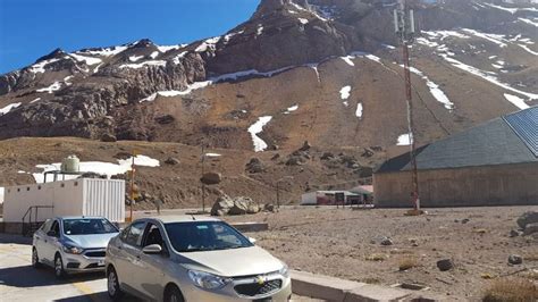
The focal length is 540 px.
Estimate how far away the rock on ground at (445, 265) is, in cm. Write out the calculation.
Opposite edges: (436, 264), (453, 264)
Actual span ≈ 39.9 cm
Apparent span = 453 - 436 = 17 px
Depth = focal length * actual span / apparent span = 540 * 39.9 / 17 = 1267.4 cm
